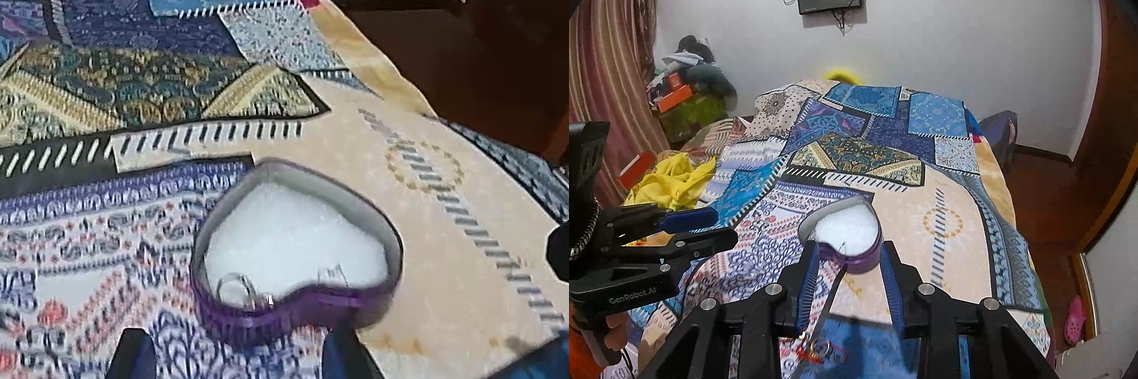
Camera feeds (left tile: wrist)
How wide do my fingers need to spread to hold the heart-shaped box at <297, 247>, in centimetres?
10.1

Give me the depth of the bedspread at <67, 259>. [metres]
0.268

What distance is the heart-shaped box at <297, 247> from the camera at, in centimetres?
26.3

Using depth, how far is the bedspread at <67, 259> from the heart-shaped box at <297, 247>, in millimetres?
119

